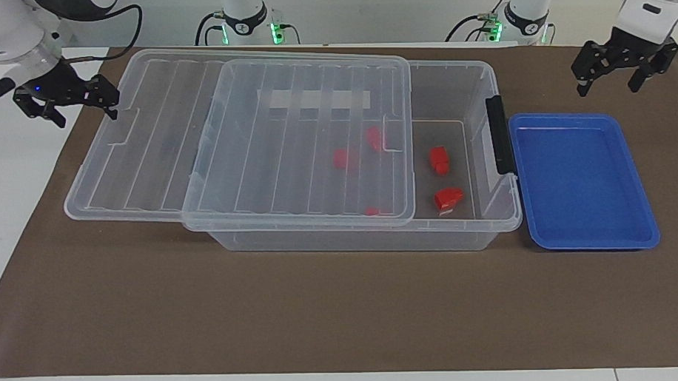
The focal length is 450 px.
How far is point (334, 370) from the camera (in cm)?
78.3
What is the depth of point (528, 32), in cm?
132.3
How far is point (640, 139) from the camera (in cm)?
107.9
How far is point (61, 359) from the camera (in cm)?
78.6
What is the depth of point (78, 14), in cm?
64.5
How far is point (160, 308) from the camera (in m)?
0.839
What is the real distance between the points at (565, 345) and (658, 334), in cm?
17.6
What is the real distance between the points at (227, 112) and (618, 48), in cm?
69.2
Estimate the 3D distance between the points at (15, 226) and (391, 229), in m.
0.777
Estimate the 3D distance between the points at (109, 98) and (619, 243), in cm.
99.4
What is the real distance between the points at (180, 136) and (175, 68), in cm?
16.9
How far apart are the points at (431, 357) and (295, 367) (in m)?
0.236
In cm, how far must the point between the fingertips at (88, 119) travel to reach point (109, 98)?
9.6
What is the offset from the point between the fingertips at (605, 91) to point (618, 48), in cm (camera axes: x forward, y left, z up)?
-9.2, 2.6, 5.5
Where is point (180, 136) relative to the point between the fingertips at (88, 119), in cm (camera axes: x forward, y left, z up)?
-0.8, -17.8, -3.2
